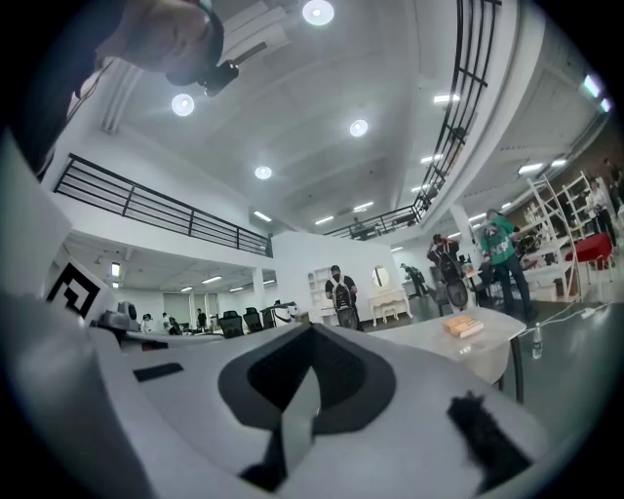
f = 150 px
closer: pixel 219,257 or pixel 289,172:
pixel 219,257
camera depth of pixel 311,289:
4.14 metres
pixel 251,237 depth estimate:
4.38 metres
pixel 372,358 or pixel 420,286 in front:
pixel 372,358
